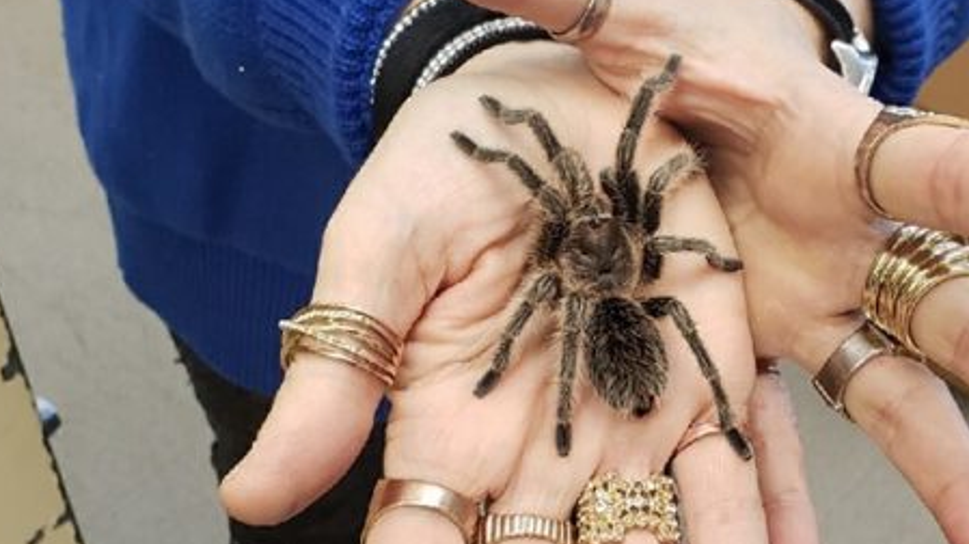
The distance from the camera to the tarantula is forty-four centimetres.
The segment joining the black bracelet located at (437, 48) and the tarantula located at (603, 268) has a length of six centimetres.
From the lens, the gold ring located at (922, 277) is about forty-one centimetres away.
